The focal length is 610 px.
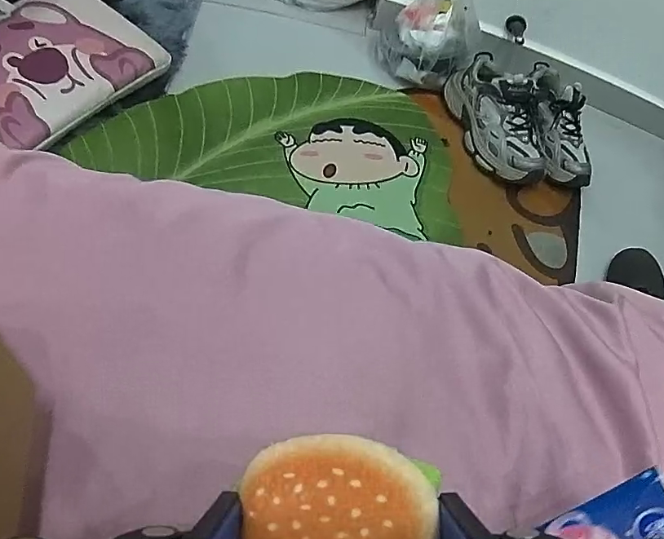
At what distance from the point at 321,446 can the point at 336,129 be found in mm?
817

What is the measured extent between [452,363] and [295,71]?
0.82 m

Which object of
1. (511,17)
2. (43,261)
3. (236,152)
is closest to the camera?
(43,261)

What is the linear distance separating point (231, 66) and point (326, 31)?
207 millimetres

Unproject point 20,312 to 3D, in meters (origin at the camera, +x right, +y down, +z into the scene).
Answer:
(-0.118, 0.013, 0.208)

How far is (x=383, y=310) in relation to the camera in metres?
0.24

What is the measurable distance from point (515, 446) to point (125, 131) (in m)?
0.73

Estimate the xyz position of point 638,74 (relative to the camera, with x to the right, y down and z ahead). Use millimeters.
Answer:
(606, -414, 1069)

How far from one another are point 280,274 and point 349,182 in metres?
0.62

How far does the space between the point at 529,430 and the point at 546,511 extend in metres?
0.03

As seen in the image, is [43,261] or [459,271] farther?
[459,271]

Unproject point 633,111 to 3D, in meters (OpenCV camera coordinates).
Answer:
(0.616, -0.348, 1.123)

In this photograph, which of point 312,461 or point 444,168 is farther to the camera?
point 444,168

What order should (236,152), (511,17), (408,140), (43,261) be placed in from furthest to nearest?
(511,17)
(408,140)
(236,152)
(43,261)

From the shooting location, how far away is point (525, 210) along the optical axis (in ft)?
2.99

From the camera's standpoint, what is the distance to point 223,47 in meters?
0.96

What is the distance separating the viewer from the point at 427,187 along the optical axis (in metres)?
0.88

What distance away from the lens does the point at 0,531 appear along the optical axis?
0.458 ft

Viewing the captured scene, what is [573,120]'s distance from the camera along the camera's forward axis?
931mm

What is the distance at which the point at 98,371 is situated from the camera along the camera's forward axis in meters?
0.21

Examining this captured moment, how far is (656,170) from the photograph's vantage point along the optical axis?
108.8 centimetres

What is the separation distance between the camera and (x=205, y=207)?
0.832 feet

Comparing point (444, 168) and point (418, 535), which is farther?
point (444, 168)
